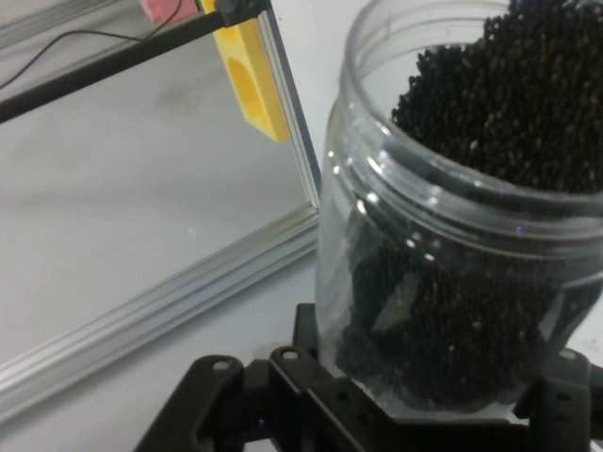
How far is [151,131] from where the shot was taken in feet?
5.157

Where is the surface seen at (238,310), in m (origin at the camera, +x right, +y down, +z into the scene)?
(-0.103, 0.139, 0.937)

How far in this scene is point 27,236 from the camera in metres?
1.278

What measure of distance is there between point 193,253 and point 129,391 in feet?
1.050

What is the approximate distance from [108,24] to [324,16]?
236.8 cm

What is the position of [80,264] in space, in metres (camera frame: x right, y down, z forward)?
(-0.448, 0.078, 1.162)

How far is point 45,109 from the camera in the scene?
72.64 inches

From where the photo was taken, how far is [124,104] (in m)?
1.751

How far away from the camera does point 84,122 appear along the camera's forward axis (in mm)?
1707

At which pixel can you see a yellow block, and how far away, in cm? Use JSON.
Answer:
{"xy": [248, 75], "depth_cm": 95.1}

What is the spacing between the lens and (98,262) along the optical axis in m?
1.153

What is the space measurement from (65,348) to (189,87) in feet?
3.489

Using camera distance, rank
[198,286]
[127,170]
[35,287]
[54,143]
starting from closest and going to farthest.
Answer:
[198,286]
[35,287]
[127,170]
[54,143]

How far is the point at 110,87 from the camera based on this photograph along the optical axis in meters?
1.878

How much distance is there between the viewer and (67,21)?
9.401ft

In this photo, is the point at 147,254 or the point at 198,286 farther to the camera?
the point at 147,254

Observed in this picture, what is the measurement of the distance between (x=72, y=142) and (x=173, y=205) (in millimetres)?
547

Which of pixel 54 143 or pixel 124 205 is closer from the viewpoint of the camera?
pixel 124 205
